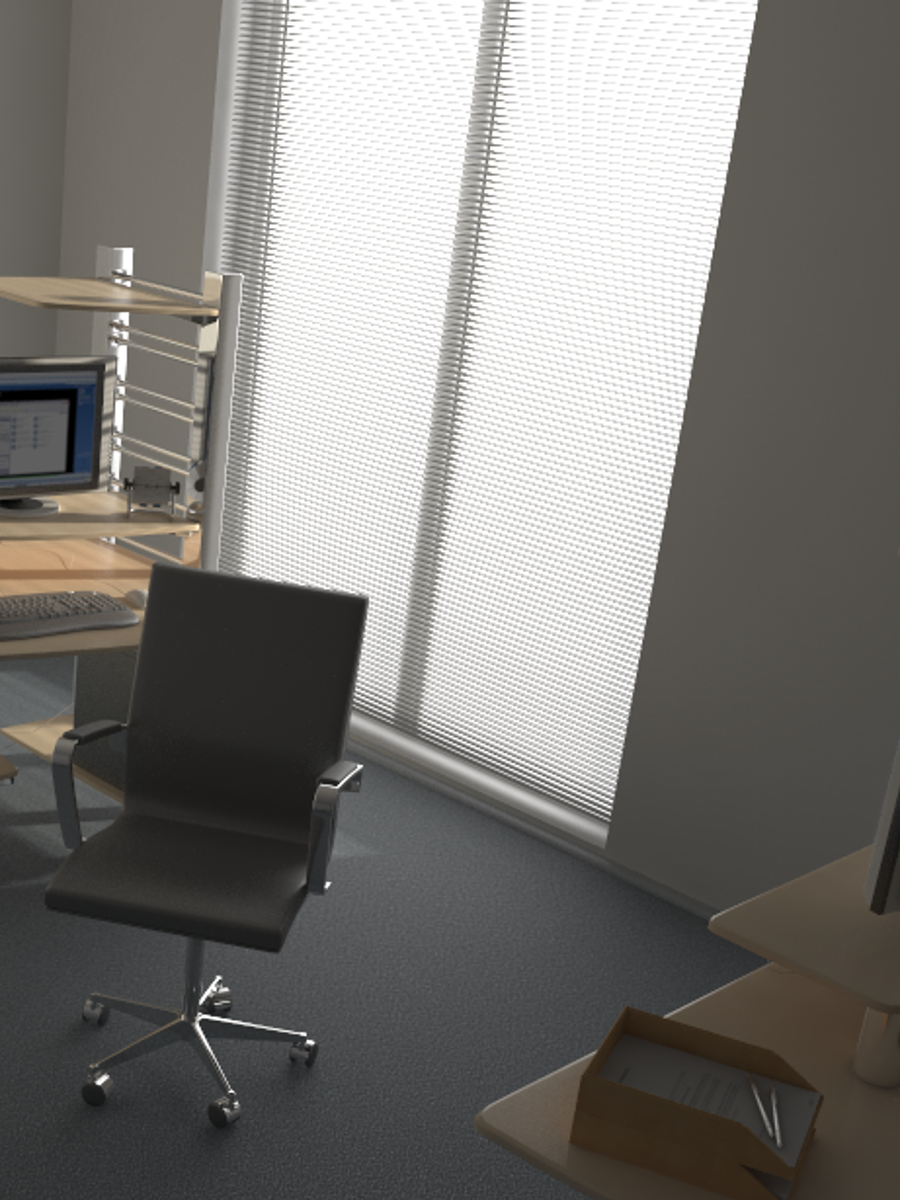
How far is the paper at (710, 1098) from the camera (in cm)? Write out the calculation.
Edge pixels: (618, 1042), (808, 1132)
Real size ≈ 30.0 cm
Size in the image = √((808 - 618)² + (1132 - 1042)²) = 210 px
Focal length ≈ 1730 px
Depth = focal length × real size / size in the image = 1730 × 30.0 / 210 = 247.1 cm
